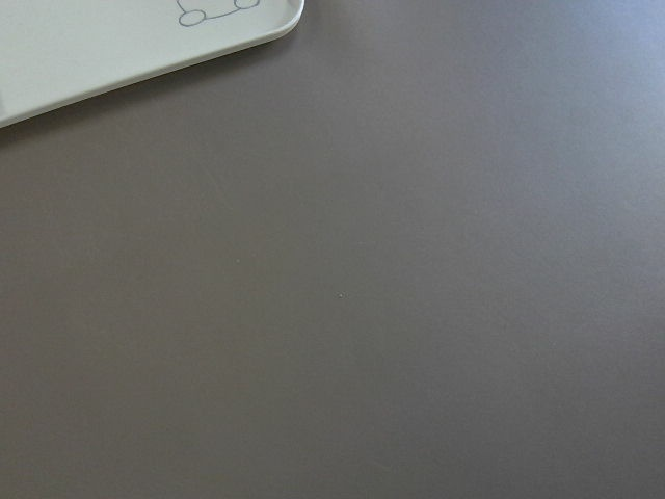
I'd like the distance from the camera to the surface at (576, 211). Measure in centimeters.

33.4

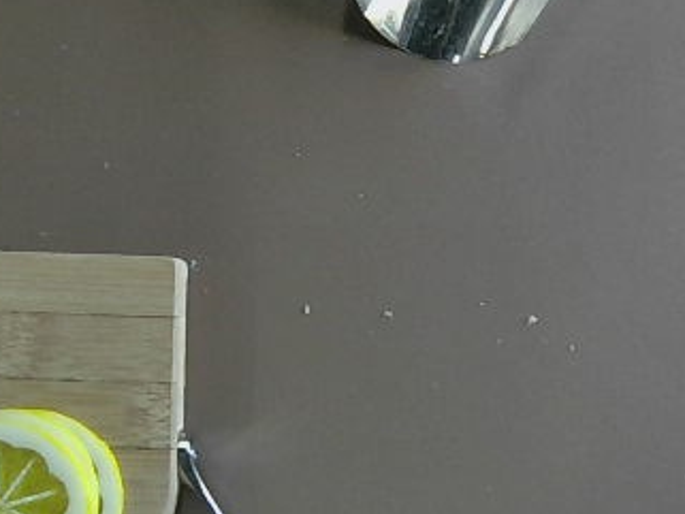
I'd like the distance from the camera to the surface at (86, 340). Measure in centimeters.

33.8

